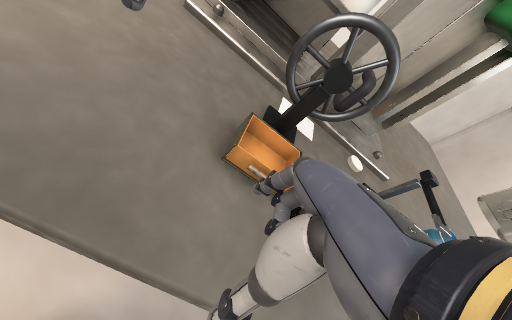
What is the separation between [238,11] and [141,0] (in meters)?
0.500

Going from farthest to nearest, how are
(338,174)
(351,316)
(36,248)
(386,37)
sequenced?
(36,248)
(386,37)
(338,174)
(351,316)

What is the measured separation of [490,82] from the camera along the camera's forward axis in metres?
2.653

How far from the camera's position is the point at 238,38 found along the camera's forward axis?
0.575m

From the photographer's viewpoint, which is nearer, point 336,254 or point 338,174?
point 336,254

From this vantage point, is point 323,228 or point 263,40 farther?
point 263,40

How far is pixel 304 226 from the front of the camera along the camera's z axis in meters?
0.094

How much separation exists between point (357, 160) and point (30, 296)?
3.687ft

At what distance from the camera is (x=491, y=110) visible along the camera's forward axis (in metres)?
2.862

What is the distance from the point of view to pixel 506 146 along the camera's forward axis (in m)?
2.567

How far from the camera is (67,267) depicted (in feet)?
2.370

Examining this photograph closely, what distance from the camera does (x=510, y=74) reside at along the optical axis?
254.8 centimetres

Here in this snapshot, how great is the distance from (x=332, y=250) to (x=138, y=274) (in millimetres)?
235

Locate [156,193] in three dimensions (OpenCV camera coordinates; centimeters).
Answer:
(-13.2, 4.4, 27.3)

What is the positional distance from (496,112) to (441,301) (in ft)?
14.406

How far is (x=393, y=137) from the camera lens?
45.57 inches

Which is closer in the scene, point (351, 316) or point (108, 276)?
point (351, 316)

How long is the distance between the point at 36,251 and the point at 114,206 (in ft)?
2.567

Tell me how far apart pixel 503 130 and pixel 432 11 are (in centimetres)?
338.5

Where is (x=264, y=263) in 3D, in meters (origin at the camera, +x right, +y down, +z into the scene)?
(0.004, 0.052, 0.103)

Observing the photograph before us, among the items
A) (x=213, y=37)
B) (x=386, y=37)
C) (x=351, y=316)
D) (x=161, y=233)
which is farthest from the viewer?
(x=213, y=37)

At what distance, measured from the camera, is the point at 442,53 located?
1.900 ft

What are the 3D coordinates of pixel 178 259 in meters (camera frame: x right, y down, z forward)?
(-0.094, 0.121, 0.251)
